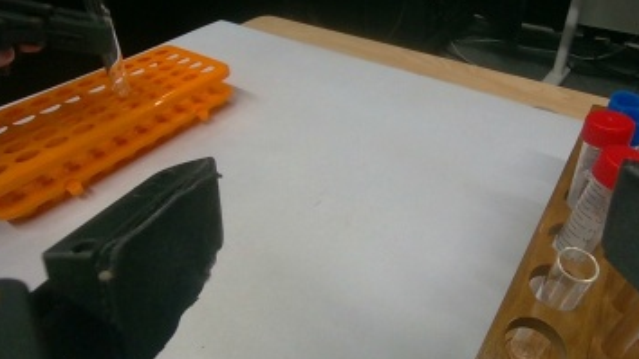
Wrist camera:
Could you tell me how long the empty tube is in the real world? close to 1.1 inches
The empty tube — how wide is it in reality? That'd be about 0.6 inches.
